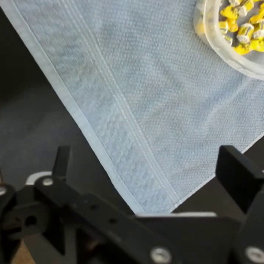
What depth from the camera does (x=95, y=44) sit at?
0.288 metres

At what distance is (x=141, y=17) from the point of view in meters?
0.310

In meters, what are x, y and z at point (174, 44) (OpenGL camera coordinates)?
(0.051, 0.108, -0.340)

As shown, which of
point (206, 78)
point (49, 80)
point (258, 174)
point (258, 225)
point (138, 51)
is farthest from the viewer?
point (206, 78)

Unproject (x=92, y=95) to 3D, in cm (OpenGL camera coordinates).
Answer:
(-4.5, 4.1, -29.8)

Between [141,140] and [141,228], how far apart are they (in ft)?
0.873

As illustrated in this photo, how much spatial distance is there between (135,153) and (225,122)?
0.152 metres

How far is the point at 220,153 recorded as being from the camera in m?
0.165

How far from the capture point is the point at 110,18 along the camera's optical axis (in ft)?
0.955

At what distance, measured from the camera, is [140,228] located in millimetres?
79

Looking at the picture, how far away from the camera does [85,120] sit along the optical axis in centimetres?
30.0

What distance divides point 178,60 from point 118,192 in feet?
0.602

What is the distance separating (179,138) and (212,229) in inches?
11.27

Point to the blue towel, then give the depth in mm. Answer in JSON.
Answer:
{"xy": [171, 88], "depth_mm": 352}

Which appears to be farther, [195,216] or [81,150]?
[81,150]

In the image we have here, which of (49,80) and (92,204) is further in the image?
(49,80)

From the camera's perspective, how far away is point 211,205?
0.432 meters

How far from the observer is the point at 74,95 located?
288 millimetres
